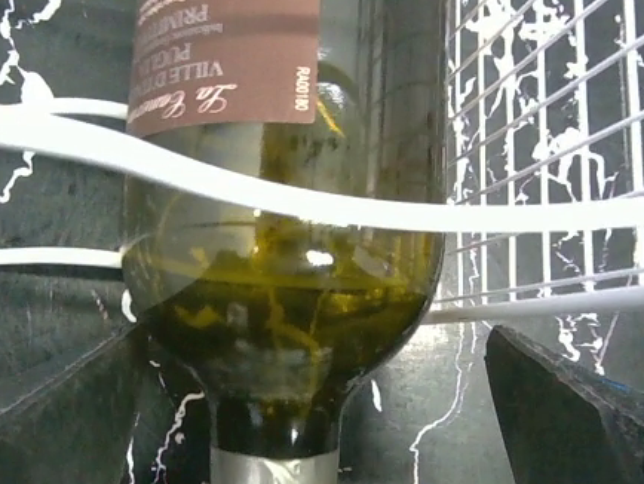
Q: Estimate the distance between the camera and the surface at (223, 24). No need to be exact.
A: Roughly 108 mm
Q: How far back from the lens is the surface at (67, 343)? No need to be exact.
A: Roughly 163 mm
Q: what depth is the surface at (183, 248) at
No need to be exact.
A: Roughly 104 mm
Q: For this image, is the camera closer to the surface at (340, 367) or not, when compared with the surface at (88, 272)?
A: Yes
Q: What is the depth value of the surface at (218, 303)? No need to be exact.
A: Roughly 102 mm
Q: Range to the surface at (233, 394)? No need to be exact.
A: Roughly 111 mm
Q: Can you measure the surface at (183, 248) to the surface at (223, 24)? No need to be exact.
A: Roughly 42 mm
